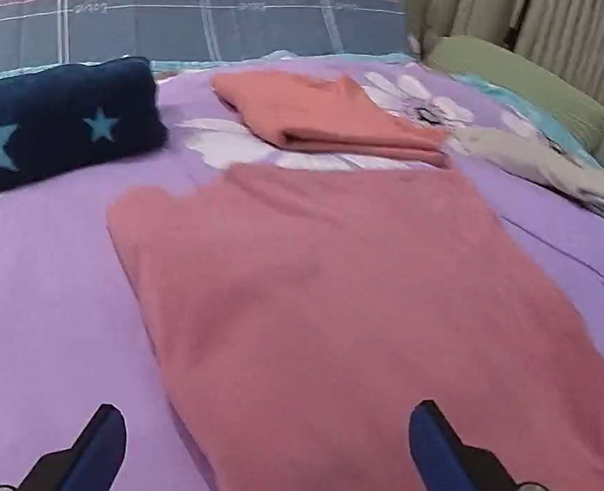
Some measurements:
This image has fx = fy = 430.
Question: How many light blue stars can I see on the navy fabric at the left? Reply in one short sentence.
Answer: Two light blue stars are visible on the navy fabric.

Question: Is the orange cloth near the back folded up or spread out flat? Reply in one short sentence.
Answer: The orange cloth near the back is folded up.

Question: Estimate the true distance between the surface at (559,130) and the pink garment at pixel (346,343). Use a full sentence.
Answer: Going straight from the surface at (559,130) to the pink garment at pixel (346,343) covers 88.6cm.

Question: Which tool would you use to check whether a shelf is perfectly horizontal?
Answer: A spirit level

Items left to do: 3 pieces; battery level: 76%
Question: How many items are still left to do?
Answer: 3 pieces

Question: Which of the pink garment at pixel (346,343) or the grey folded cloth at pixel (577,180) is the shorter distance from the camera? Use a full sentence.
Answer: The pink garment at pixel (346,343) and the grey folded cloth at pixel (577,180) differ in depth, and the closer of them is the pink garment.

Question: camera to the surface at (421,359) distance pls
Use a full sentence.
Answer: Measured from the camera, the surface at (421,359) is 18.8cm away.

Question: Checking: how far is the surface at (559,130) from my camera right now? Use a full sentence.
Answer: The camera is separated from the surface at (559,130) by 81.2cm.

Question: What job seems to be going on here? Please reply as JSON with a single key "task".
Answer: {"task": "folding clothes on a bed"}

